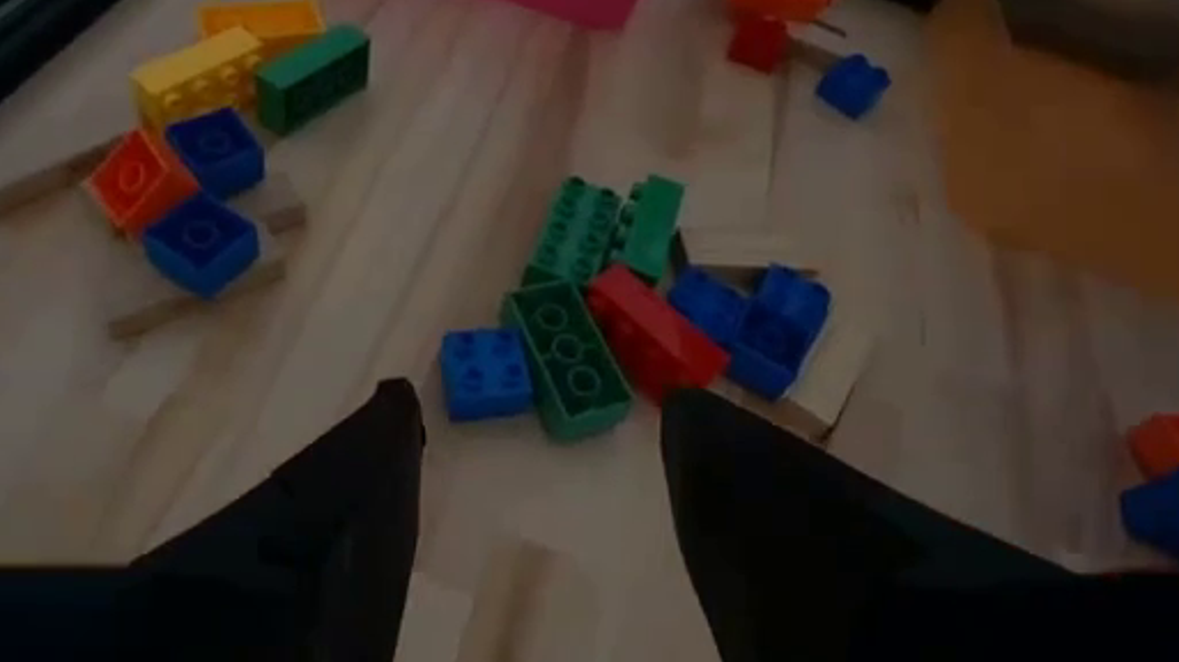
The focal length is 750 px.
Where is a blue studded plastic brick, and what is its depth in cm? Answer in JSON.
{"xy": [198, 242], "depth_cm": 30.0}
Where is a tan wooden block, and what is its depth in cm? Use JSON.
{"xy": [731, 253], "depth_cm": 36.8}
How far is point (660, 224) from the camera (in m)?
0.35
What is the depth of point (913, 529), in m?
0.07
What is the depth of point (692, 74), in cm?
47.7
